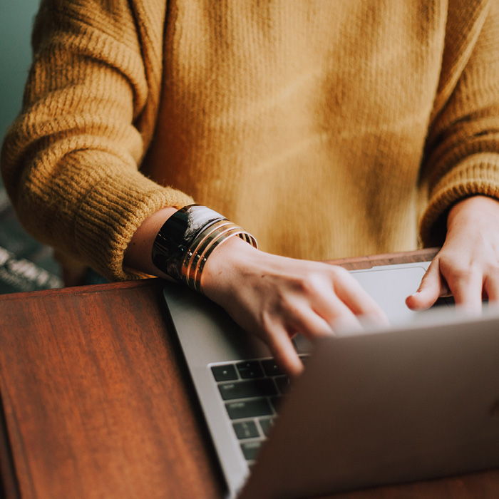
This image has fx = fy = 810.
[INFO] nearer item, the laptop keyboard vs the gold bangle bracelet at pixel <207, 248>: laptop keyboard
[INFO] depth diff the dark resin bracelet at pixel <180, 237> - the silver laptop at pixel <346, 396> (meters): 0.211
[INFO] larger camera distance the keyboard key at pixel <247, 389> or the surface at <348, 53>: surface at <348, 53>
[INFO] the gold bangle bracelet at pixel <207, 248> to the ribbed sweater cuff at pixel <117, 219> straight line (meters): 0.090
[INFO] the surface at <184, 351>-the ribbed sweater cuff at pixel <117, 219> closer to camera: surface at <184, 351>
[INFO] depth excess of the surface at <104, 224> over the surface at <231, 405> (meters): 0.146
